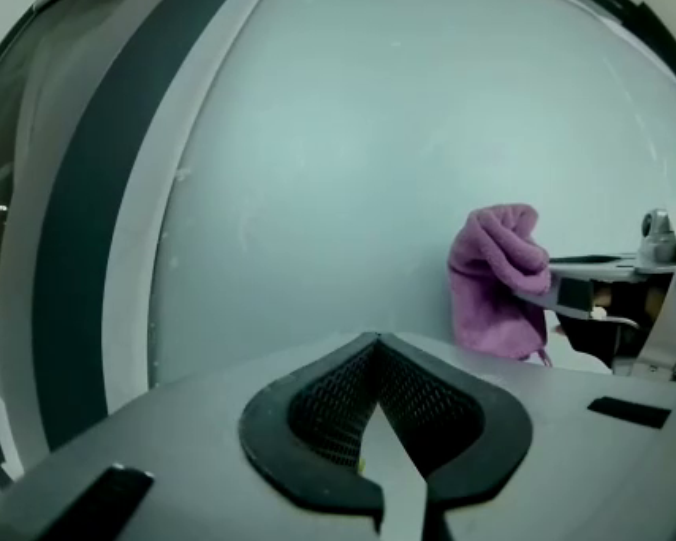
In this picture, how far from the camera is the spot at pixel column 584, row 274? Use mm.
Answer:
Roughly 106 millimetres.
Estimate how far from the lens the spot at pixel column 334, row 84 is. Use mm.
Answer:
About 213 millimetres.
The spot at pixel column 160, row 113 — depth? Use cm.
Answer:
Looks like 17 centimetres.
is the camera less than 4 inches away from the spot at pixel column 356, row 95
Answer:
no
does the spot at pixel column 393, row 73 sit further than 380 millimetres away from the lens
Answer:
no
